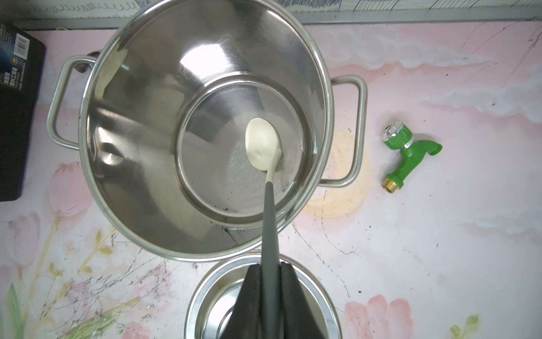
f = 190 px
Q1. How long would a straight line from the point at x=311, y=237 to the pot at pixel x=132, y=132 be?
(1) 12.3 in
(2) 6.1 in
(3) 3.1 in
A1. 1

Q2. How long would a straight line from the point at x=328, y=310 to the point at x=467, y=308 be?
(1) 8.3 in
(2) 4.3 in
A2. 1

Q3. How long would a straight line from the point at x=486, y=142 to the point at x=143, y=136 be?
(1) 11.9 in
(2) 21.5 in
A3. 2

Q4. How long would a straight line from the point at x=432, y=252 to the point at x=151, y=322 be?
(1) 12.9 in
(2) 19.6 in
A4. 2

Q5. Is it the point at x=311, y=237 or the pot at pixel x=132, y=132 that's closer to the camera?
(1) the pot at pixel x=132, y=132
(2) the point at x=311, y=237
A5. 1

Q6. distance camera the point at x=486, y=142
(1) 12.3 in
(2) 20.9 in
(3) 35.7 in
A6. 1

